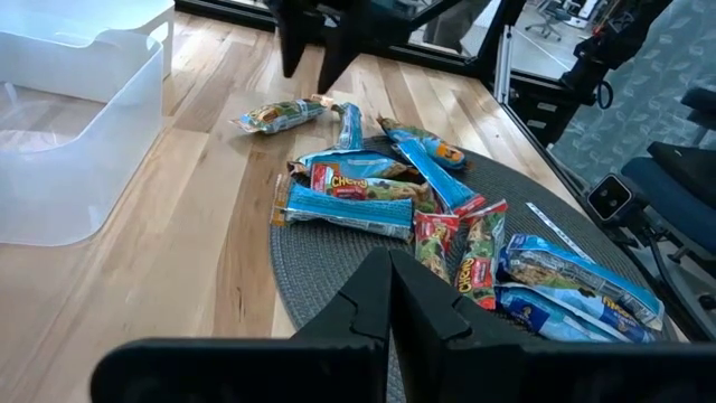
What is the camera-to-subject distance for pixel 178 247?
0.855 ft

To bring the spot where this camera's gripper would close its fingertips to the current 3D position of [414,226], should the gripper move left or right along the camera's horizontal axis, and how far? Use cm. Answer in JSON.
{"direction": "right", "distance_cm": 3.7}

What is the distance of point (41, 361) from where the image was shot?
0.613 feet

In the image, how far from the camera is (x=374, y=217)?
0.304 meters

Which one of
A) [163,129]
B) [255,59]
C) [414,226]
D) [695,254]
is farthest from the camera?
[695,254]

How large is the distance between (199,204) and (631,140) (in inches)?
100.38

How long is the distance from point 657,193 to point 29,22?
6.147ft

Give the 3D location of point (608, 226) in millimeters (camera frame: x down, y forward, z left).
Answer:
(26, 416, -286)

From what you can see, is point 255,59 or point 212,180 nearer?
point 212,180

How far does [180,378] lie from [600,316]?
1.084 feet

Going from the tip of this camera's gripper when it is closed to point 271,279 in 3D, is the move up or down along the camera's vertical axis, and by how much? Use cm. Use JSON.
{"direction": "down", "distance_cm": 3.4}

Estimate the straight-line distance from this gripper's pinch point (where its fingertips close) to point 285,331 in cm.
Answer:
14.8

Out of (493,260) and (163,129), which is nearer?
(493,260)

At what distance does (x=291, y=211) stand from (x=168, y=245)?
0.092m

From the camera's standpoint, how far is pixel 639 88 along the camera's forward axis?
2.081 metres

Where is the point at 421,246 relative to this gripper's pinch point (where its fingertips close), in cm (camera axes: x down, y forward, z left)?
(1.5, 18.0, -3.8)

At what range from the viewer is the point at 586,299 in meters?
0.288

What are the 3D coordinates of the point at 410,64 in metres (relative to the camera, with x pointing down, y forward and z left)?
(-0.279, 0.722, -0.097)

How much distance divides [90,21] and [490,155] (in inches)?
20.98

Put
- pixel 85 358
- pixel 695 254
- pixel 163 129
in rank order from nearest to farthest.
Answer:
pixel 85 358
pixel 163 129
pixel 695 254

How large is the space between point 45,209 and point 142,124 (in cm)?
11.4

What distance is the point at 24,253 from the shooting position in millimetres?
228

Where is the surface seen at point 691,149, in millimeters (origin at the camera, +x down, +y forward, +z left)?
(-244, 1591, -1467)

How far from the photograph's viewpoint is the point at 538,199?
43.5cm

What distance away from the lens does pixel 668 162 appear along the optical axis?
1.459m

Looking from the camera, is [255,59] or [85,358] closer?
[85,358]

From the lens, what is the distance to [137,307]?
0.722 feet
